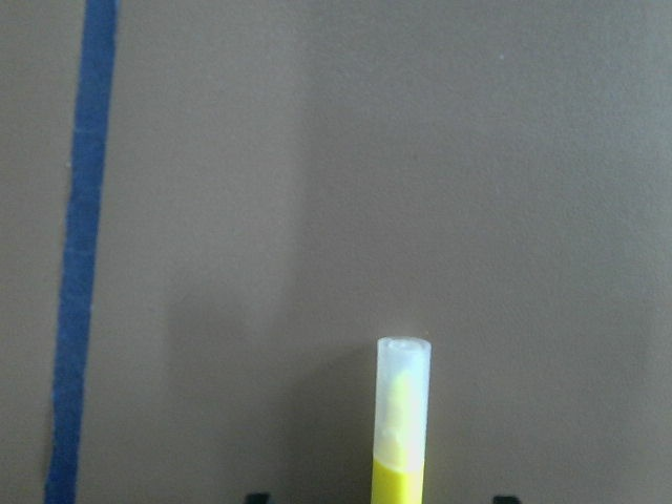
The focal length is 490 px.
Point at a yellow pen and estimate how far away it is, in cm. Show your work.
Position in the image: (402, 419)
Edges: (375, 419), (426, 422)
Size in the image = sqrt((426 - 375)**2 + (422 - 419)**2) = 51 px
True size ~ 1.5 cm
Depth = focal length * true size / size in the image = 490 * 1.5 / 51 = 14.4 cm
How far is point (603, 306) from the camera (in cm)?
15.1
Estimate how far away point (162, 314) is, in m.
0.150
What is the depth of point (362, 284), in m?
0.150
